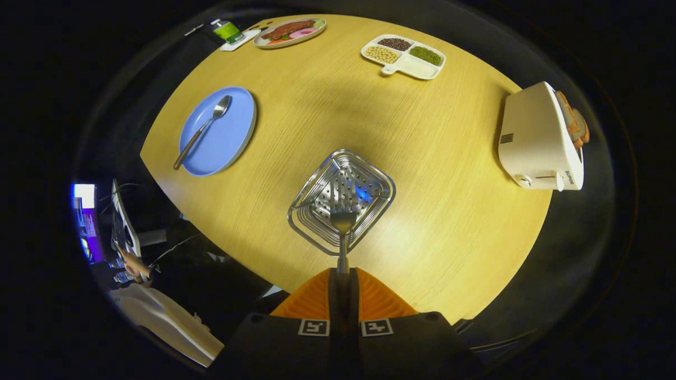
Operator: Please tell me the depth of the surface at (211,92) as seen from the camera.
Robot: ~316 millimetres
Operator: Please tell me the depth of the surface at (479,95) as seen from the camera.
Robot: ~237 millimetres
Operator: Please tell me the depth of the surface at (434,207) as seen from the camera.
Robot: ~246 millimetres
